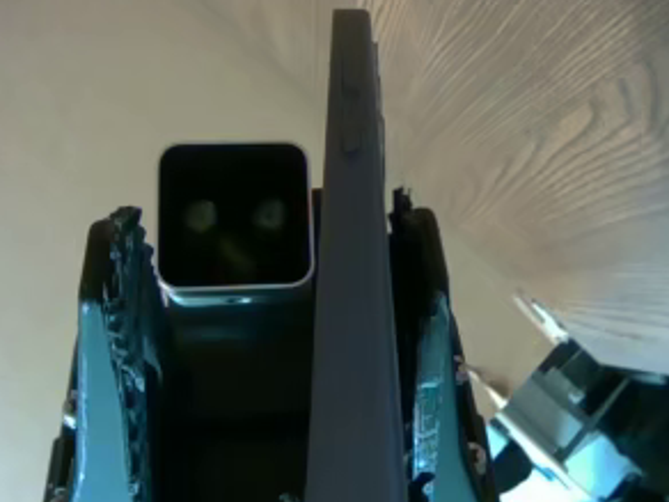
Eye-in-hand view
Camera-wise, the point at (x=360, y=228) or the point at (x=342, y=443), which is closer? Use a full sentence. In the depth comparison of the point at (x=360, y=228) and the point at (x=342, y=443), the closer one is the point at (x=342, y=443).
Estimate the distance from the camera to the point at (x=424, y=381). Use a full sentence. Relative to the camera, the point at (x=424, y=381) sits at a depth of 10.9 centimetres.
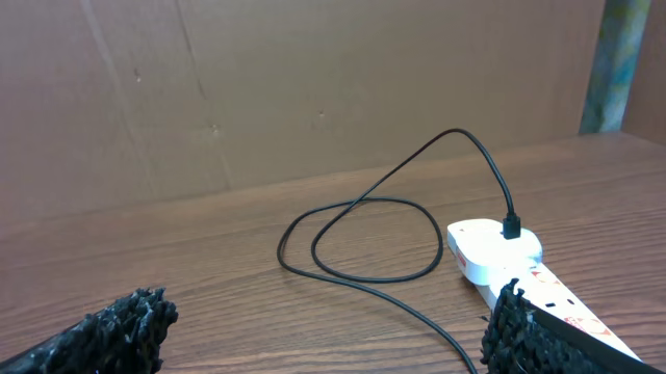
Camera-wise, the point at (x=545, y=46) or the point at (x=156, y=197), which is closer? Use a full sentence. In the depth comparison of the point at (x=545, y=46) and the point at (x=156, y=197), the closer one is the point at (x=545, y=46).
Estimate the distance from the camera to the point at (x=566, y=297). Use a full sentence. Relative to the camera, the point at (x=566, y=297) sits at a depth of 27.7 centimetres.
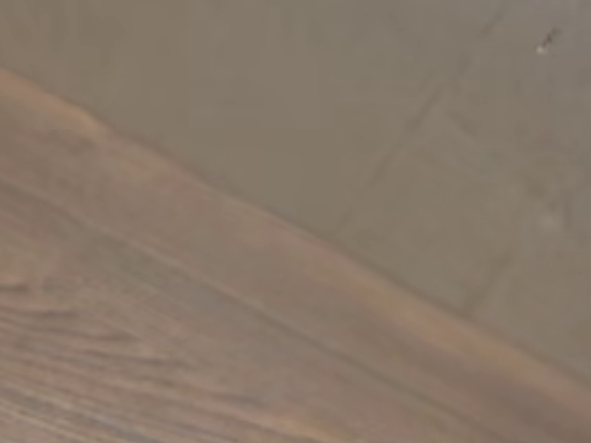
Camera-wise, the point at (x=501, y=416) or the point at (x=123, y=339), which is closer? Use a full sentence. In the depth comparison of the point at (x=501, y=416) and the point at (x=123, y=339), the closer one is the point at (x=123, y=339).
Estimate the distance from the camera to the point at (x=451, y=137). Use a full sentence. Relative to the camera, the point at (x=451, y=137) sits at a depth of 63.0 centimetres.
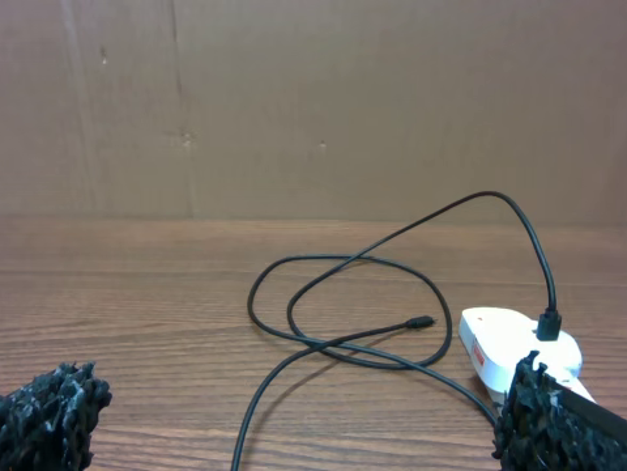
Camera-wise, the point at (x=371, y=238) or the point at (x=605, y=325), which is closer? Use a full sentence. In the depth comparison of the point at (x=371, y=238) and the point at (x=605, y=325), the closer one is the point at (x=605, y=325).
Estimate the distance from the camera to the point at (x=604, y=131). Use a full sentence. Relative to the camera, the point at (x=604, y=131) sits at a depth of 58.5 centimetres.
